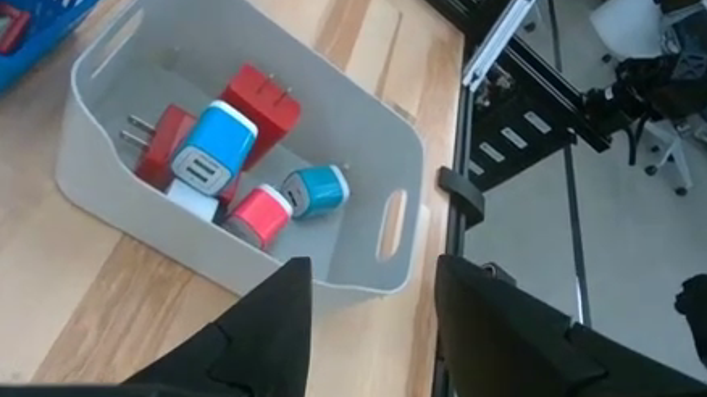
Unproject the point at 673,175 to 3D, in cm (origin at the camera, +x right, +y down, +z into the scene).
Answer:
(233.5, -17.3, 388.2)

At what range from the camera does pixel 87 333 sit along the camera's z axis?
0.252m

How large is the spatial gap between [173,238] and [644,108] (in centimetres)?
68.5

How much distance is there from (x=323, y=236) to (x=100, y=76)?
0.581 feet

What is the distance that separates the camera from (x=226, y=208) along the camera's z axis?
317 mm

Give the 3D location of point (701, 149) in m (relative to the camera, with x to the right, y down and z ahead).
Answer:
(2.955, -0.421, 4.523)

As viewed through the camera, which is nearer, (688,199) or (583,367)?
(583,367)

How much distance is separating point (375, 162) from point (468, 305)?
28.8 cm

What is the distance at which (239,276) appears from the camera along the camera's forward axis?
0.289 meters

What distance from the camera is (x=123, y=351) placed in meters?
0.258

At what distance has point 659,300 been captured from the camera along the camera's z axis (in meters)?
2.801

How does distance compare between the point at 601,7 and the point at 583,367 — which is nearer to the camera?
the point at 583,367

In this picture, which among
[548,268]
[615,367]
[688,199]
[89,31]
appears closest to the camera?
[615,367]

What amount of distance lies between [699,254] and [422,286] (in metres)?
3.828

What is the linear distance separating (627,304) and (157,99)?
2.706 metres

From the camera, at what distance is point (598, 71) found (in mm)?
4026

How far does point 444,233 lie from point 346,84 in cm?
18.5

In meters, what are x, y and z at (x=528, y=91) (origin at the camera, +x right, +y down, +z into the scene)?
(0.246, -0.152, 0.743)

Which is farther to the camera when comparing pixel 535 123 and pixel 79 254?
pixel 535 123

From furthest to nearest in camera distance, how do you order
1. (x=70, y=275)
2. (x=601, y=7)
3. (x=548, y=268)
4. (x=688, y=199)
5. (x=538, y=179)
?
1. (x=601, y=7)
2. (x=688, y=199)
3. (x=538, y=179)
4. (x=548, y=268)
5. (x=70, y=275)

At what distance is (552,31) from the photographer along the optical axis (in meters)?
3.840

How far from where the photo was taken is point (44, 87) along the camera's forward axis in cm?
29.5

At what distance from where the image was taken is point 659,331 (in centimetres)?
262.7
